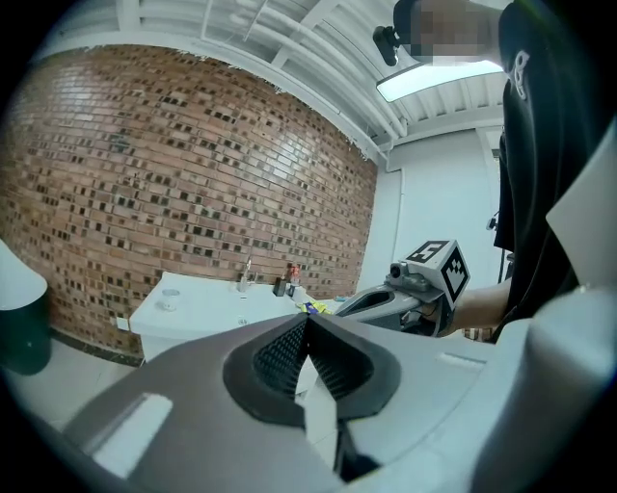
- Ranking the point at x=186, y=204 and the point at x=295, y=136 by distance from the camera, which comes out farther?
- the point at x=295, y=136
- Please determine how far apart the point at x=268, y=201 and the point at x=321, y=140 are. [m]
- roughly 0.836 m
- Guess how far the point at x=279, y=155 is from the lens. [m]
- roughly 1.015 m
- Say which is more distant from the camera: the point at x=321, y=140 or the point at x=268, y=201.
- the point at x=321, y=140
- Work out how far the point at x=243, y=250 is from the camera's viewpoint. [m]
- roughly 0.945 m
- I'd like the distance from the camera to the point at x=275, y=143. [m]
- roughly 0.983 m
